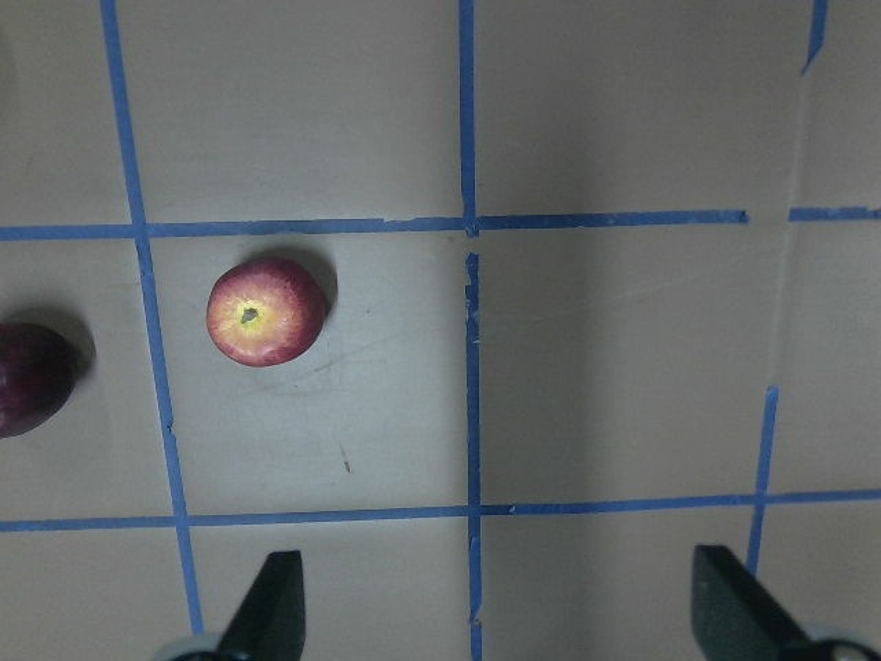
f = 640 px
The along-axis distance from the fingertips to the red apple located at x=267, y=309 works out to 26.1 centimeters.
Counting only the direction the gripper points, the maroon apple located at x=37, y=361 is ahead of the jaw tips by 27.5 centimeters.
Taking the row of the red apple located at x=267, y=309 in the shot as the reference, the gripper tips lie below it.
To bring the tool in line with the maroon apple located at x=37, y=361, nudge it left.
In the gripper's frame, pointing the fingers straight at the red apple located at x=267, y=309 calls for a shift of 12.9 centimeters left and 4.4 centimeters up.
